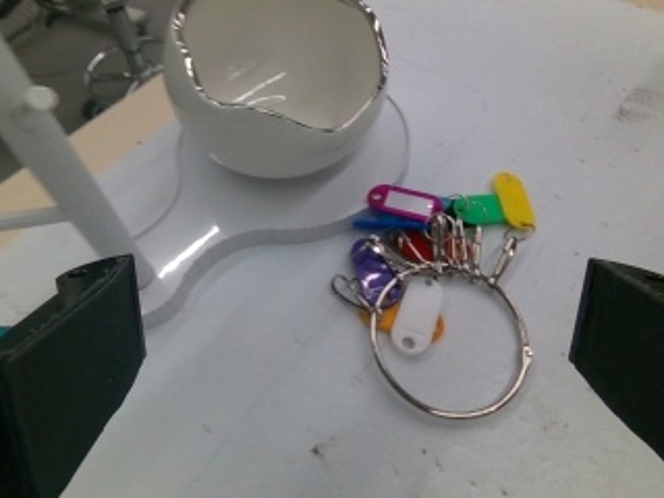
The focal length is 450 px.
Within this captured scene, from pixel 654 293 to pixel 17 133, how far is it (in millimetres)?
199

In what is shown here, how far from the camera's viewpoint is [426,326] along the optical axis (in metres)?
0.25

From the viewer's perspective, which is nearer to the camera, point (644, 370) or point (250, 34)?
point (644, 370)

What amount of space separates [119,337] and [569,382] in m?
0.24

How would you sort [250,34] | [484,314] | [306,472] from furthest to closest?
[250,34] > [484,314] > [306,472]

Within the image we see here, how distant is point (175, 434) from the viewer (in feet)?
0.74

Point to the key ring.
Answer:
(436, 301)

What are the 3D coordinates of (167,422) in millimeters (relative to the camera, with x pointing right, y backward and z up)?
(-86, -229, -90)

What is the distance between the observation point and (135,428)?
22.8cm

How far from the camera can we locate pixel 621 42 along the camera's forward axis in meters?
0.41

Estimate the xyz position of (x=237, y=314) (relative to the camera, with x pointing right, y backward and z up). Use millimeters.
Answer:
(-56, -263, -39)

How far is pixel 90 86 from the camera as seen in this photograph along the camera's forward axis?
139.0 centimetres

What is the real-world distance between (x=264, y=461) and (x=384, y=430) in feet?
0.20

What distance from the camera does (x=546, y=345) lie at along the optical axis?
25.1 cm

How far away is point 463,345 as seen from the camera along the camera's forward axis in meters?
0.25

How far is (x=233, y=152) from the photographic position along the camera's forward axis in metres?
0.25

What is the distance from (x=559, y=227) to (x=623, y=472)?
143 millimetres

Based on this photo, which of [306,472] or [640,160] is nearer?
[306,472]
